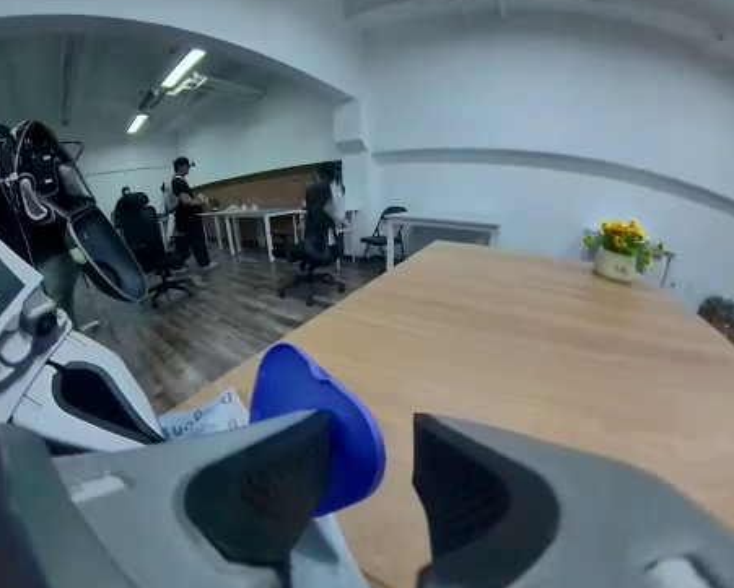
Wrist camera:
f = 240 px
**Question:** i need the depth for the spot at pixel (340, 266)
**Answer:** Roughly 3.133 meters.

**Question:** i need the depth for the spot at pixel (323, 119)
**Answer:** Roughly 2.906 meters.

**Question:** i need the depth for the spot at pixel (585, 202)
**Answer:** Roughly 1.918 meters.

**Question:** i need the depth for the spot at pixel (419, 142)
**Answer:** Roughly 2.449 meters.

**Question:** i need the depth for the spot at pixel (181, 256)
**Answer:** Roughly 2.161 meters.

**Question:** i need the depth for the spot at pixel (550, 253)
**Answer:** Roughly 2.276 meters.

